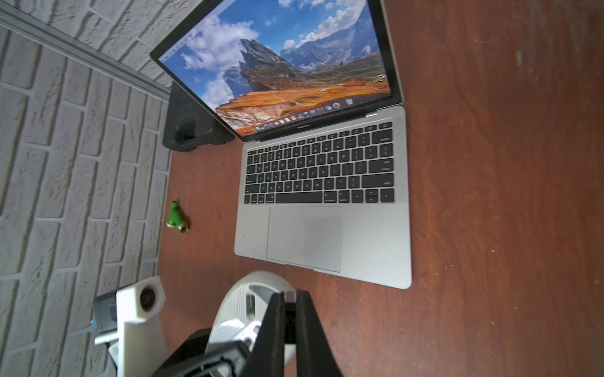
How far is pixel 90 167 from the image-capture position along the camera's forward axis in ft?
1.83

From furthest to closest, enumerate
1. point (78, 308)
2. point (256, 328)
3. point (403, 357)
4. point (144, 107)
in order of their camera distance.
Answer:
point (144, 107)
point (78, 308)
point (403, 357)
point (256, 328)

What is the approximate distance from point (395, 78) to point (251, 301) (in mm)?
265

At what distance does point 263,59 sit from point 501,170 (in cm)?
28.3

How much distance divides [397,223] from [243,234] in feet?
0.89

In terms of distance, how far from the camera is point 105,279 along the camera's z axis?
0.57m

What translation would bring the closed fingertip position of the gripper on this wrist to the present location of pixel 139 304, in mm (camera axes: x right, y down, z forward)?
(-144, 55, 105)

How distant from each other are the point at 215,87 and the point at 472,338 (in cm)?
42.2

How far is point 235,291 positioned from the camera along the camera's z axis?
177mm

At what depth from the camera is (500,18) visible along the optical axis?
0.777 ft

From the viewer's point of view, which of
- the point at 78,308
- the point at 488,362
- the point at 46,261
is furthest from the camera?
the point at 78,308

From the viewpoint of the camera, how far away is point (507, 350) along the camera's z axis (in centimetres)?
19.7

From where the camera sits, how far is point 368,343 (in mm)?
263

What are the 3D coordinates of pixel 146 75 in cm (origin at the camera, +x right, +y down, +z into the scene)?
(-44.0, -31.1, 64.3)

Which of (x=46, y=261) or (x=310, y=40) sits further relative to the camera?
(x=46, y=261)

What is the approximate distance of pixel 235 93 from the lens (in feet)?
1.05

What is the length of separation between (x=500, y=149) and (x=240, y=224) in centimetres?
39.0

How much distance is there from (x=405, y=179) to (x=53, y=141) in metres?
0.76

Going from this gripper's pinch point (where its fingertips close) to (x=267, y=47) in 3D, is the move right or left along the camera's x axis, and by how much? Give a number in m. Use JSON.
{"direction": "left", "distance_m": 0.027}

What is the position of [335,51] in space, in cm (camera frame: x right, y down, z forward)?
(4.8, -13.4, 22.8)

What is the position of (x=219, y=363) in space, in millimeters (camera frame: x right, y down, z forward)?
(-59, 137, 174)

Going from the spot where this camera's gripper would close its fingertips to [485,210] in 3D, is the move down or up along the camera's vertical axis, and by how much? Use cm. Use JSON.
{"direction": "up", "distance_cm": 2.5}

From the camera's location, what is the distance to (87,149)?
557 mm

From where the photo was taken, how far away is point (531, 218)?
0.20 meters

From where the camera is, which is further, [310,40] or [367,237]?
[367,237]

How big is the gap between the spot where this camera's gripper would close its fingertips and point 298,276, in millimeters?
249

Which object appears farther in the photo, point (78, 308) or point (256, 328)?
point (78, 308)
